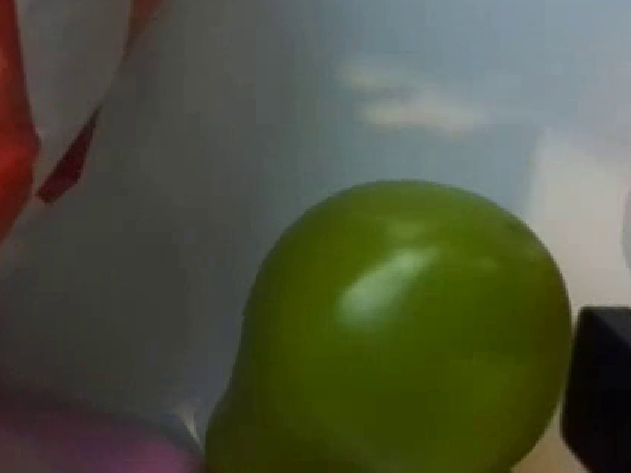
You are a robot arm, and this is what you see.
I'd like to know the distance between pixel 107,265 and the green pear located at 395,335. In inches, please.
4.6 in
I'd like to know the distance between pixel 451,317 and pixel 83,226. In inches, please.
4.8 in
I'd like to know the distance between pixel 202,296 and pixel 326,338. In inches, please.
4.1 in
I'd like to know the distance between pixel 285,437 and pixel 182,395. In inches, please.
3.9 in
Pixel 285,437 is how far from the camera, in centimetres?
19.5 cm
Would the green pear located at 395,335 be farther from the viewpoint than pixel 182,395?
no
